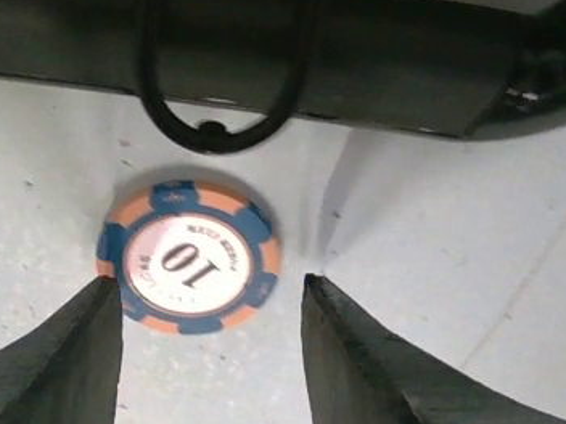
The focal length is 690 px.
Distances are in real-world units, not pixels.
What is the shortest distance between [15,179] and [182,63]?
0.180ft

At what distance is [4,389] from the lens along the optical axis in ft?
0.270

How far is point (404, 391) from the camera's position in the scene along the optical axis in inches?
3.40

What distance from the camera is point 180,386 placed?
0.569ft

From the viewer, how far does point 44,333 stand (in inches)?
4.11

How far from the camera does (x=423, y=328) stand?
169mm

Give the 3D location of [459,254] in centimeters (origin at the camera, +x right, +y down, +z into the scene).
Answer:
(3.8, 0.9, 15.8)

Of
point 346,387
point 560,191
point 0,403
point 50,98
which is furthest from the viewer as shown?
point 560,191

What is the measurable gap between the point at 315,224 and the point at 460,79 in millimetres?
50

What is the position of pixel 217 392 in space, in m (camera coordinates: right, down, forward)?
(-0.017, 0.046, 0.176)

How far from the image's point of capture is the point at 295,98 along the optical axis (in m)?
0.105

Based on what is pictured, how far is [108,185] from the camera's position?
14.0 centimetres

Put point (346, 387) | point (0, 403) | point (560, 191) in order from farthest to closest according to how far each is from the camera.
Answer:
point (560, 191) → point (346, 387) → point (0, 403)

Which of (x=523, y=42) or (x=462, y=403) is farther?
(x=523, y=42)

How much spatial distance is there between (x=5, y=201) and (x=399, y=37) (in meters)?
0.086

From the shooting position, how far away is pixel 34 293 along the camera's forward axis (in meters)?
0.153

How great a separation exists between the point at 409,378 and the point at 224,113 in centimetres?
6.4

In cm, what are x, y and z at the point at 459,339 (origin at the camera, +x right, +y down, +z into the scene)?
(4.2, 3.1, 17.2)

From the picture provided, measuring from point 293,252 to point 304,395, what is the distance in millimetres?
46

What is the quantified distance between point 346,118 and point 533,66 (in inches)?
1.15

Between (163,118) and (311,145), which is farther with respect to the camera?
(311,145)

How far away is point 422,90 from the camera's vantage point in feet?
0.364

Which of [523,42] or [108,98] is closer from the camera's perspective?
[523,42]
